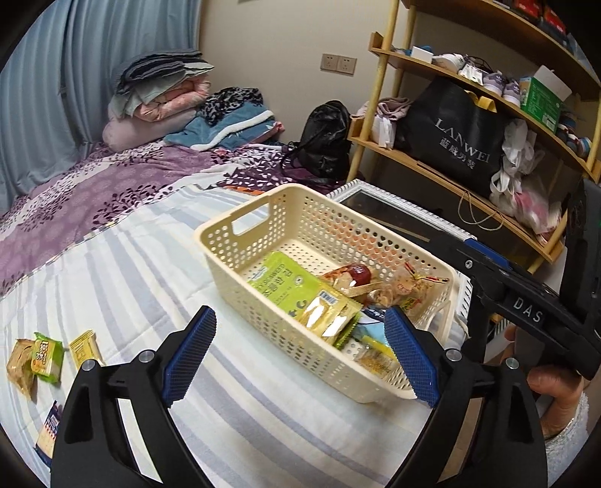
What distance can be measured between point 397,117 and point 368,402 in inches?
27.85

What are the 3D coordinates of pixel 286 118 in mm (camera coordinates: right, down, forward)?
(-62, -678, 1098)

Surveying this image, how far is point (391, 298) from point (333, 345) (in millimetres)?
96

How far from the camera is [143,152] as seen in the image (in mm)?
908

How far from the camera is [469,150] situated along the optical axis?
0.443m

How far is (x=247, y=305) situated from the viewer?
0.250 meters

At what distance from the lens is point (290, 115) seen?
1071 millimetres

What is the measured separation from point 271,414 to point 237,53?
5.294ft

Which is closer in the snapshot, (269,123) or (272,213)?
(272,213)

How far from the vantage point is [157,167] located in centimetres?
79.5

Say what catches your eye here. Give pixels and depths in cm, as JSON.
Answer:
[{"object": "cream perforated basket", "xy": [262, 240], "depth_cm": 35.3}, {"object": "cracker bag", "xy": [405, 289], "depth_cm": 24.7}, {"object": "black bag", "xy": [455, 143], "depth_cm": 48.2}]

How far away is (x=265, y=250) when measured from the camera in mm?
373

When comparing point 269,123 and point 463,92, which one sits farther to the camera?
point 269,123

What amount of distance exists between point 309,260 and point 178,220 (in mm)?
298

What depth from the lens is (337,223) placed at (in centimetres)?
33.8

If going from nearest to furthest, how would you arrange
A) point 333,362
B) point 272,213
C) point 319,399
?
point 333,362 → point 319,399 → point 272,213

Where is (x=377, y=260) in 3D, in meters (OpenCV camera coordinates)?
(0.114, 0.020, 0.319)

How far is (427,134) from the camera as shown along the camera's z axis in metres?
0.534
